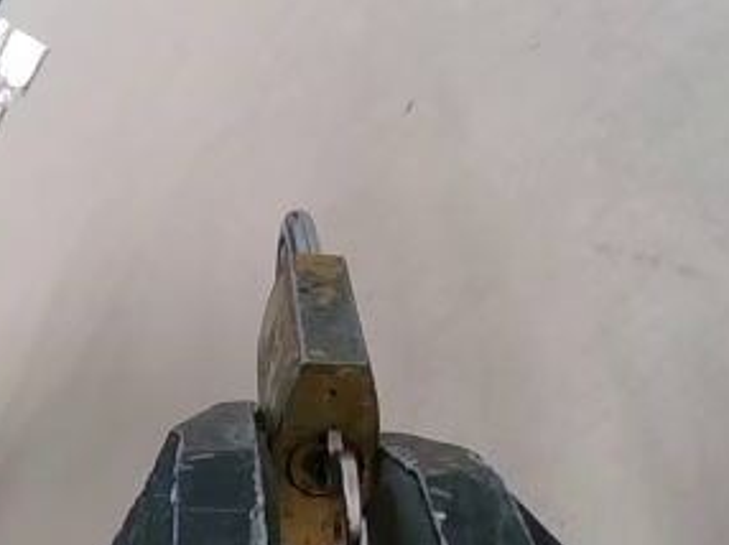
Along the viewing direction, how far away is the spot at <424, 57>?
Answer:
27 centimetres
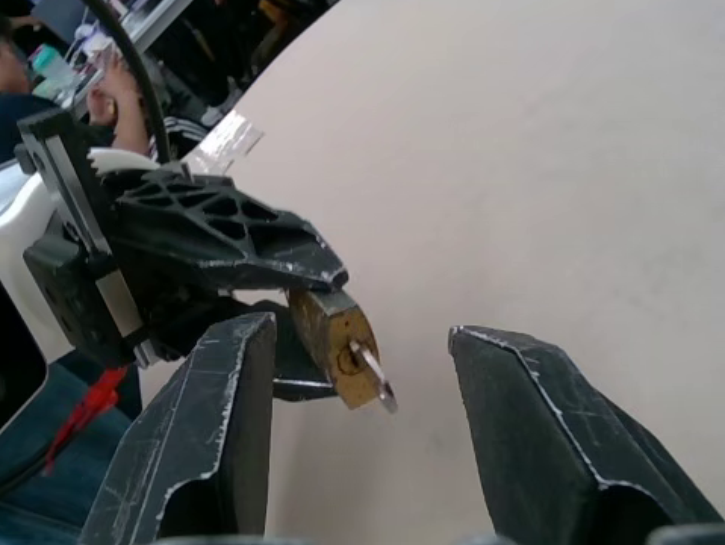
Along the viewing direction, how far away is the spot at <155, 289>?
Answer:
17 centimetres
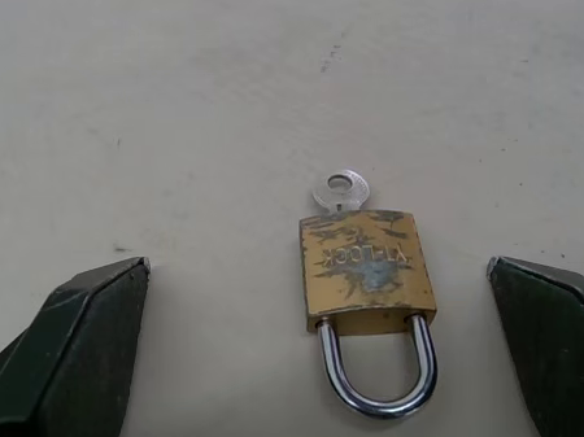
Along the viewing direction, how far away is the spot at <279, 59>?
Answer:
15 centimetres
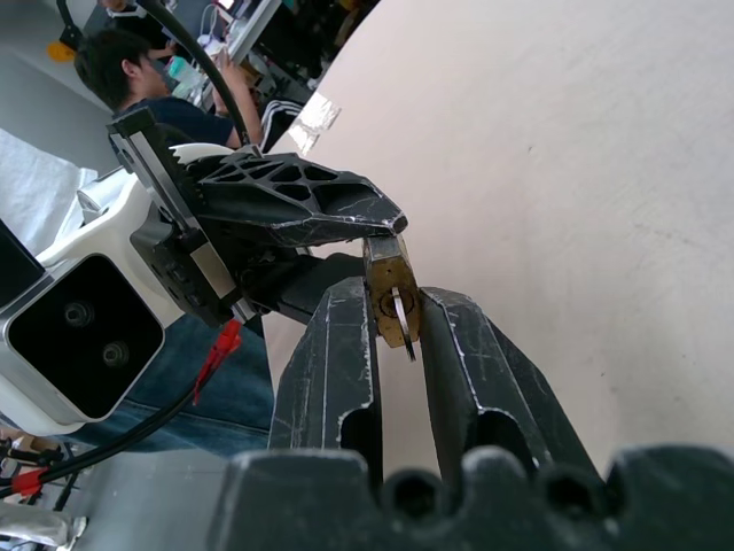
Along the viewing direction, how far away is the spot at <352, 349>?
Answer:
7 centimetres
